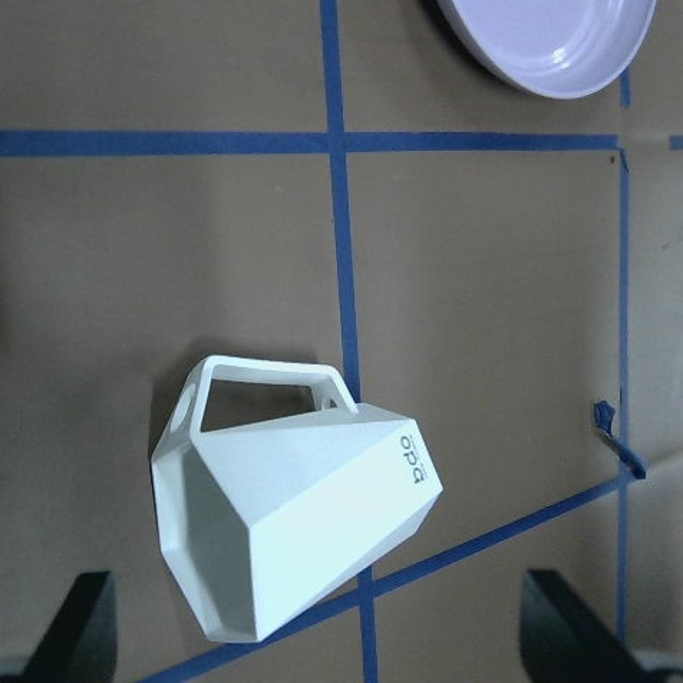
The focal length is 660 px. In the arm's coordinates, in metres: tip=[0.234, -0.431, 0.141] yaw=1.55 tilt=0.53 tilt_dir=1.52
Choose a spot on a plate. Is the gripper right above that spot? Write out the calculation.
Plate: pixel (557, 45)
Where the gripper would land: (129, 442)
Gap right in the picture ~ 0.265 m
Gap up in the picture ~ 0.202 m
Picture right, in the arm's axes = (cos(yaw), sin(yaw)) = (cos(1.55), sin(1.55)) = (0.021, 1.000)
Picture up, in the arm's axes = (-sin(yaw), cos(yaw)) = (-1.000, 0.021)
Move = gap right * picture right + gap up * picture up = 0.265 * (0.021, 1.000) + 0.202 * (-1.000, 0.021) = (-0.196, 0.269) m
Target = tip + move = (0.234, -0.431) + (-0.196, 0.269) = (0.038, -0.162) m
Distance to move = sqrt((-0.196)**2 + 0.269**2) = 0.333 m
Lined up (within 0.02 m)? 0.333 >= 0.02, so no
